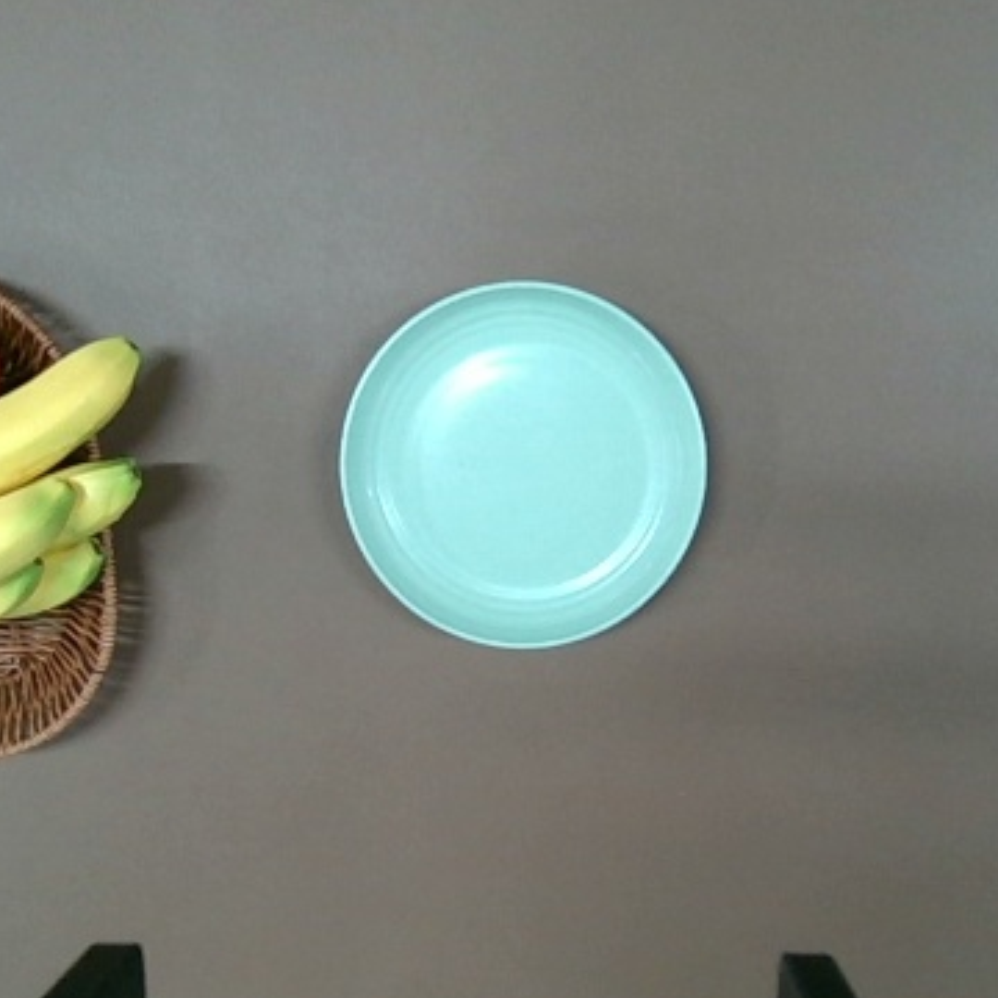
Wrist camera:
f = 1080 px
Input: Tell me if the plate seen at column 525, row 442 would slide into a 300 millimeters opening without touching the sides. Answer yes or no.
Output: Yes
